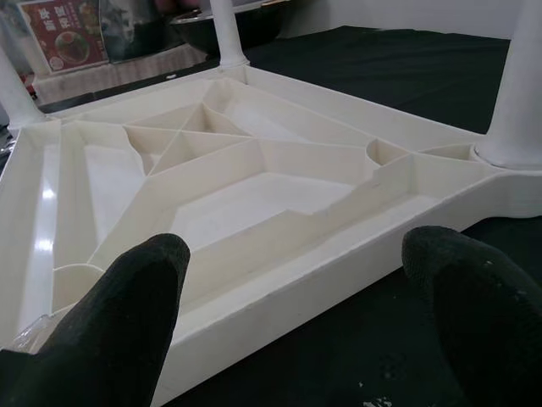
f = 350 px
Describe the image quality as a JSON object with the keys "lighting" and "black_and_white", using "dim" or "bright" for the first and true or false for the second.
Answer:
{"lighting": "dim", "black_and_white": false}
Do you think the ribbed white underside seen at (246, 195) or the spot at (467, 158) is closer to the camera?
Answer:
the spot at (467, 158)
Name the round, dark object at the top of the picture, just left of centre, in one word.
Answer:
bowl
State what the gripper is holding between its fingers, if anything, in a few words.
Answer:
nothing, the fingers are open
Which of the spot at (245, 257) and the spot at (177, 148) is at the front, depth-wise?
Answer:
the spot at (245, 257)
